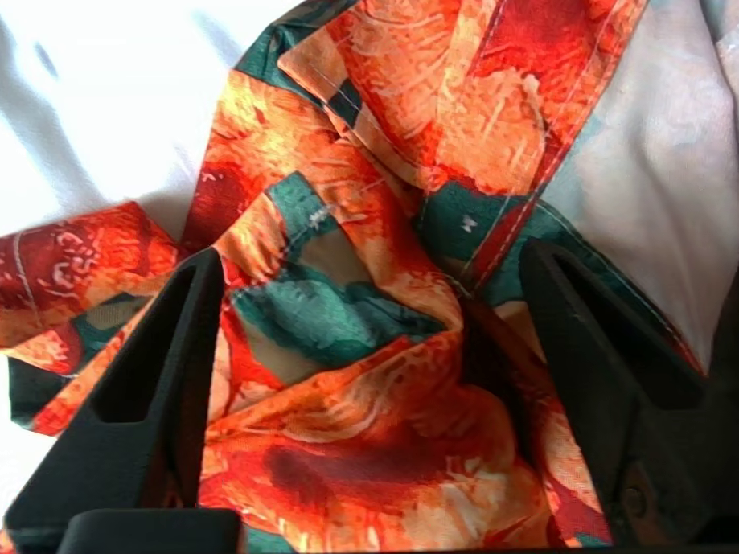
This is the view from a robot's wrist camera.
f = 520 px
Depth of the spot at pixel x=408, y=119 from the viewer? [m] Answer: 0.160m
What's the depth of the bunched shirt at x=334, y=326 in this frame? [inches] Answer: 5.0in
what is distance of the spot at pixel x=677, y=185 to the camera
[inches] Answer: 5.6in
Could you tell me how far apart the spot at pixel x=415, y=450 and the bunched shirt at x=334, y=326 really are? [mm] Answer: 34mm
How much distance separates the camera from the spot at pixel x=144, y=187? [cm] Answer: 16.2cm
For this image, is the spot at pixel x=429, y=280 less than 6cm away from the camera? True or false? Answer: false
